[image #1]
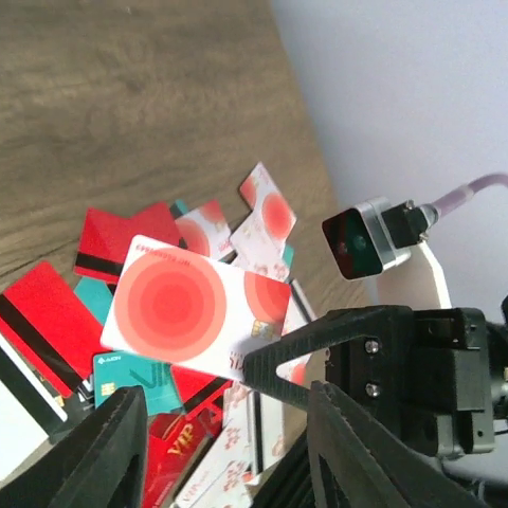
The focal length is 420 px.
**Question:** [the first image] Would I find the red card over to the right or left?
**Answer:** Left.

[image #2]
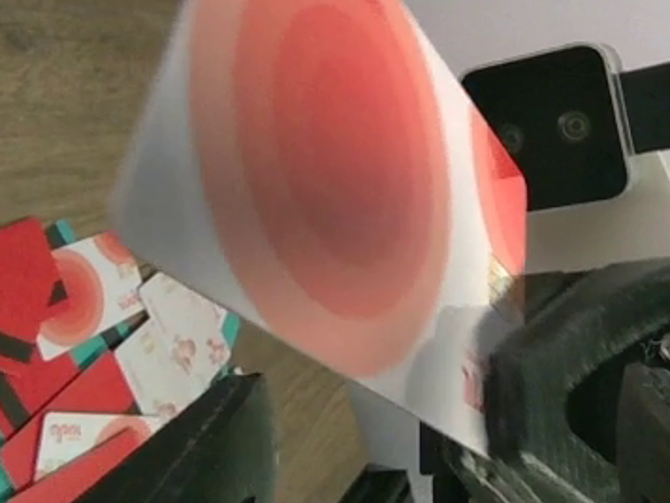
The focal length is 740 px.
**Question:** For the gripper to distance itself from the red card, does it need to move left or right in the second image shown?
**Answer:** Right.

